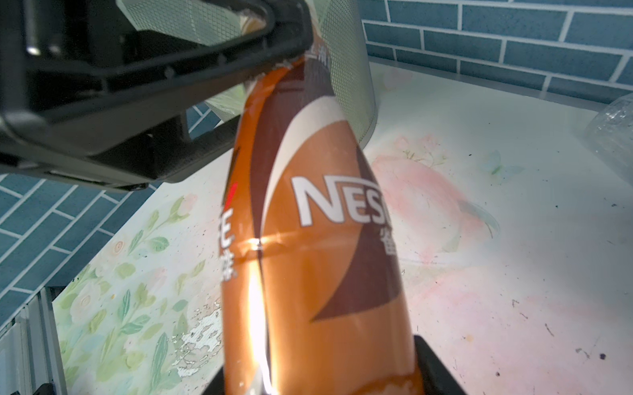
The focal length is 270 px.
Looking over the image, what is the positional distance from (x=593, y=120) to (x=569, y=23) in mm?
110

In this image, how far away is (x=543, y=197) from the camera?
11.50 inches

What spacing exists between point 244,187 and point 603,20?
424mm

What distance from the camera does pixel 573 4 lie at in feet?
0.931

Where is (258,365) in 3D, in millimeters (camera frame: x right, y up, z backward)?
(-12, -34, -58)

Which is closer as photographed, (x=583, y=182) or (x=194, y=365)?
(x=583, y=182)

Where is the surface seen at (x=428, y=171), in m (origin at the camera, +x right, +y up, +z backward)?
(0.153, 0.033, -0.362)

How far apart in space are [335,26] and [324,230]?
0.270m

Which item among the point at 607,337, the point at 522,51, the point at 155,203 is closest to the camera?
the point at 607,337

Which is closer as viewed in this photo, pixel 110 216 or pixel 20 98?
pixel 20 98

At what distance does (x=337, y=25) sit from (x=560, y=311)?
0.336 meters

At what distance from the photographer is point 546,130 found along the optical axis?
1.064 feet

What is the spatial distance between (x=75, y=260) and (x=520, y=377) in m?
0.767

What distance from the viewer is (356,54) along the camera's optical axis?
0.323 meters

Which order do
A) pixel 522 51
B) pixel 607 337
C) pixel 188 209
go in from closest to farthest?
pixel 607 337
pixel 522 51
pixel 188 209

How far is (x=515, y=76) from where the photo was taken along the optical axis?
38.7cm

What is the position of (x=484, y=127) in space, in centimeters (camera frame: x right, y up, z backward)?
(23.0, 8.9, -36.0)

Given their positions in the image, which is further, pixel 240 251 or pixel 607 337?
pixel 607 337

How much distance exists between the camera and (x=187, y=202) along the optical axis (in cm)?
52.7

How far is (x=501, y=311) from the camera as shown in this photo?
0.260 metres

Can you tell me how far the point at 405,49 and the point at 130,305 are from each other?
0.626m

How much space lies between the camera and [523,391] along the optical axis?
22.8cm

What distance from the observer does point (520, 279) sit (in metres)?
0.266
